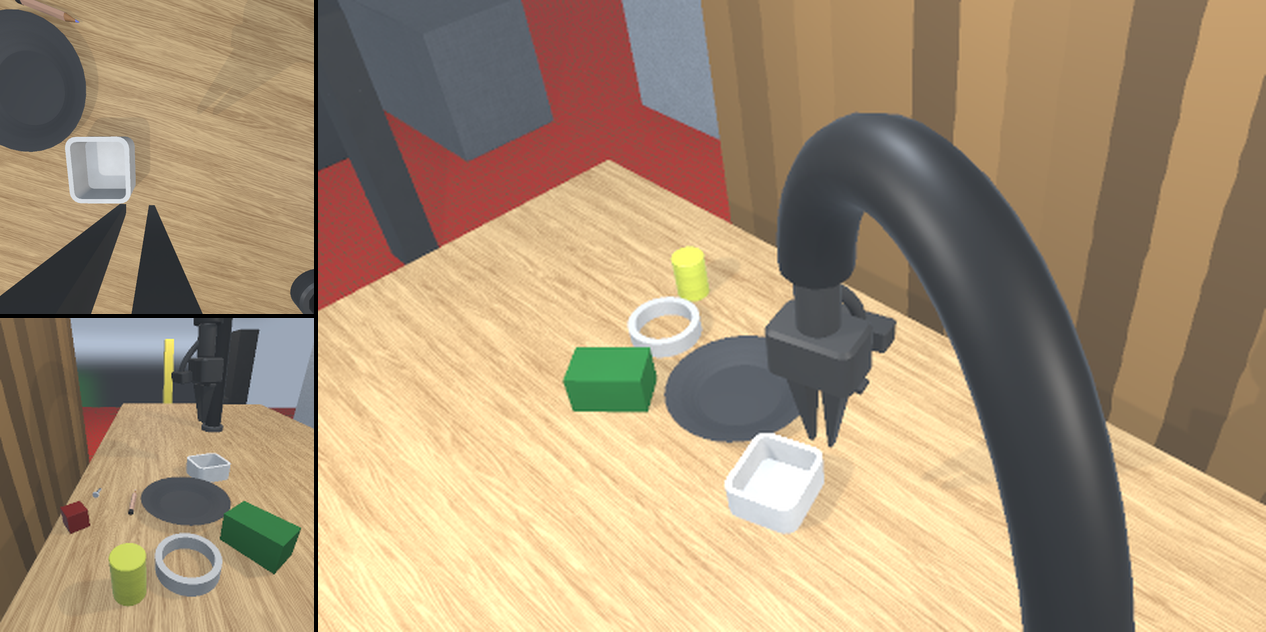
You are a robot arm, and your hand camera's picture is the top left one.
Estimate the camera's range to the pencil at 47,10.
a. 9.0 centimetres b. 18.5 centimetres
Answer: b.
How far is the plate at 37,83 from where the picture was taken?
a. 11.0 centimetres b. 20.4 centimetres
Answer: b.
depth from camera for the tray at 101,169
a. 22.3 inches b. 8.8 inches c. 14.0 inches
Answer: b.
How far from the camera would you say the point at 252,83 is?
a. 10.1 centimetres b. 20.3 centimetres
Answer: b.
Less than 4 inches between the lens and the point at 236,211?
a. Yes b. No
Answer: b.
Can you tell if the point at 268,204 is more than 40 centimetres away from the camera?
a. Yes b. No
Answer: b.
